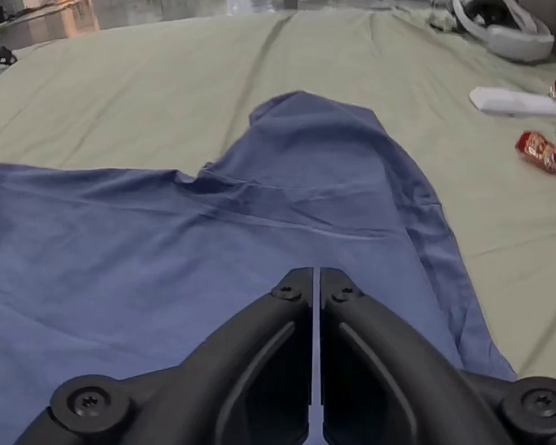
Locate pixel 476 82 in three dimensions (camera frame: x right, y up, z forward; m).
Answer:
(0.306, 0.203, 0.396)

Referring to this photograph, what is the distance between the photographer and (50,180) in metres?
0.32

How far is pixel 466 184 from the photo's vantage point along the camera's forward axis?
27.2 centimetres

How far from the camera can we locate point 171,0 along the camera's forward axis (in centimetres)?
328.2

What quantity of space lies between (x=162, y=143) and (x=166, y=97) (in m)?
0.12

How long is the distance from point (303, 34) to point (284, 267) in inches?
20.63

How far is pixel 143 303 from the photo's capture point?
227mm

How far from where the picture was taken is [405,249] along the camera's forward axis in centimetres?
22.6

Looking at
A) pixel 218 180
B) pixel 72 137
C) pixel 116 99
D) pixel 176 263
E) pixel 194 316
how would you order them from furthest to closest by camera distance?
pixel 116 99
pixel 72 137
pixel 218 180
pixel 176 263
pixel 194 316

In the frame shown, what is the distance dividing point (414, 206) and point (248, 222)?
138mm

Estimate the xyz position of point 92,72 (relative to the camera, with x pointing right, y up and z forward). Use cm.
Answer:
(-38.1, 27.1, 53.0)

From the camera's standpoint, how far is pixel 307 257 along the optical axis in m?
0.24

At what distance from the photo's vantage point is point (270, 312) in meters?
0.09

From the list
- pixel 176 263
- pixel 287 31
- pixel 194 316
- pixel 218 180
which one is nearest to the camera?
pixel 194 316

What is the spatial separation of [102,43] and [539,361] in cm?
96.7

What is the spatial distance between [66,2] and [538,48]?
7.24 m

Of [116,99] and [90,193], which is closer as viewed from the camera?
[90,193]

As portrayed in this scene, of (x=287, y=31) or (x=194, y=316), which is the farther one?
(x=287, y=31)

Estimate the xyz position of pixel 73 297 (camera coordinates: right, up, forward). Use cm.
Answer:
(-16.4, -6.9, 22.9)

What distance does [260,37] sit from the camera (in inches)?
22.56

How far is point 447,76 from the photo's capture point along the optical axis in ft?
1.35

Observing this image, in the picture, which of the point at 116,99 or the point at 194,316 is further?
the point at 116,99

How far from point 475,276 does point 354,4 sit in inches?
126.43
